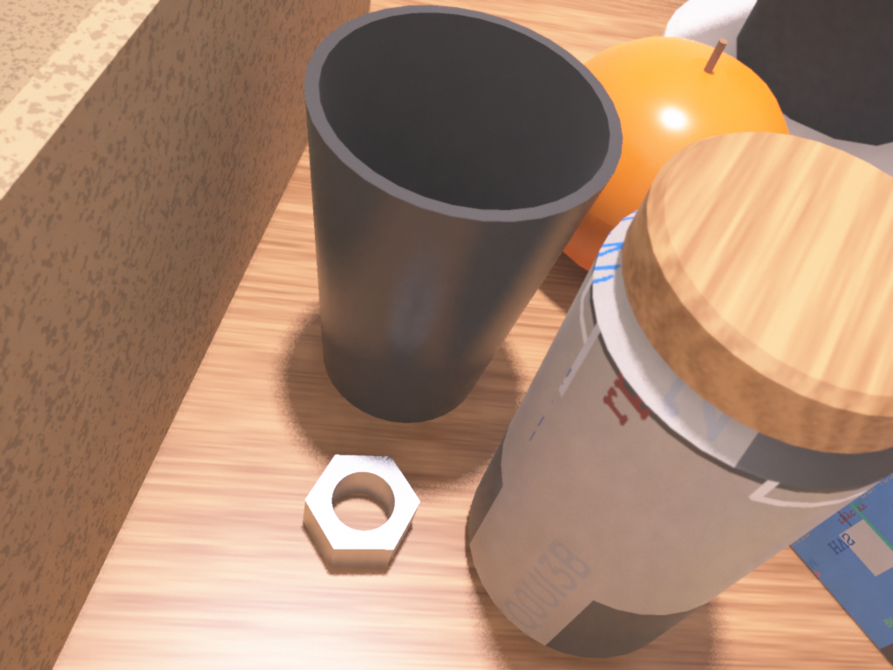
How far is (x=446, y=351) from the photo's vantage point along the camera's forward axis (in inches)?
7.97

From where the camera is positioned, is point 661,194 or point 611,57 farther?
point 611,57

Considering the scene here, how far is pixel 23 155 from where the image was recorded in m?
0.115

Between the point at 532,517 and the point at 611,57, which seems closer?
the point at 532,517

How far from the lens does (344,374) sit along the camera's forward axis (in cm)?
22.9

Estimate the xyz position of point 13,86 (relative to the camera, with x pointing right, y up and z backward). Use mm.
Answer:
(-152, 87, -285)

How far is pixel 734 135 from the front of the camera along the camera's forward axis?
13.9 centimetres

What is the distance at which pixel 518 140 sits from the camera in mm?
212

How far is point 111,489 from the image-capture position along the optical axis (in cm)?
19.1

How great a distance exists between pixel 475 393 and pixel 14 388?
0.475 ft

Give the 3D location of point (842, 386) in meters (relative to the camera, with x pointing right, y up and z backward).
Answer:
(0.054, -0.007, -0.111)

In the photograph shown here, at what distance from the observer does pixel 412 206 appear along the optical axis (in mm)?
155

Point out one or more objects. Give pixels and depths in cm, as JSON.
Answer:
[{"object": "nut", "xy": [373, 484], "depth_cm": 21.9}, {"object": "cup", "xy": [453, 145], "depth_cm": 22.2}]

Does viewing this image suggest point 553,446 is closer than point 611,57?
Yes

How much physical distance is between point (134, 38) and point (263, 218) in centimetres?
13.0

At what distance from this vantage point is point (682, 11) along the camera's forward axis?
34.1cm

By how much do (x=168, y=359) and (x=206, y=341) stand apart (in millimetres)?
32

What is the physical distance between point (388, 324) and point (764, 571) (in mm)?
134
